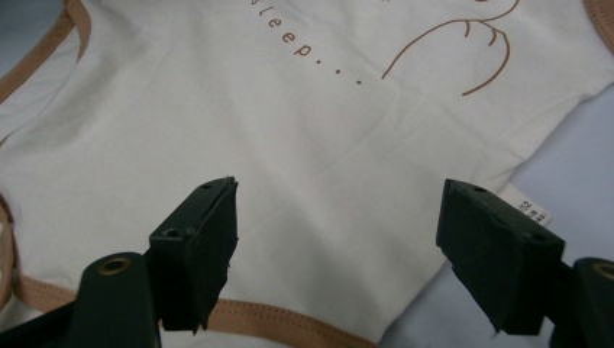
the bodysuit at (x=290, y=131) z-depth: 16.1 cm
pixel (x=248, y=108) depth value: 17.2 cm
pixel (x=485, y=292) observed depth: 7.4 cm
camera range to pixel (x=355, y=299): 12.0 cm
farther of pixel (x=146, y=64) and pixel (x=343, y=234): Pixel (x=146, y=64)
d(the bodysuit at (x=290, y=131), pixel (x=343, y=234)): 6.0 cm
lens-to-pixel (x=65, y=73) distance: 21.4 cm
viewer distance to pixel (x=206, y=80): 18.8 cm
